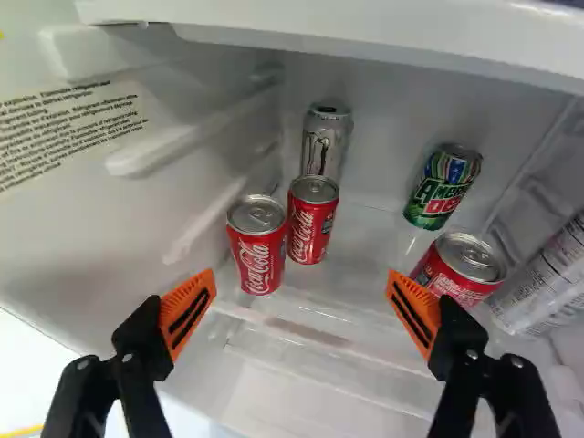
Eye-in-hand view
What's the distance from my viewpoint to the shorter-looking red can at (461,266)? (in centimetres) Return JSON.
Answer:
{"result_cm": 17.3}
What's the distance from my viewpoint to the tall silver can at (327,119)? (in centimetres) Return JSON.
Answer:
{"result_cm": 26.6}
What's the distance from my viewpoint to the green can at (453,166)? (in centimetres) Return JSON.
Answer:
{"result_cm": 28.0}
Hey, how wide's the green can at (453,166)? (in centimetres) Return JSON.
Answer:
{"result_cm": 6.3}
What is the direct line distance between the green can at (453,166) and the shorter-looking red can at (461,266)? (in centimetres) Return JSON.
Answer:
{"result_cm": 16.9}
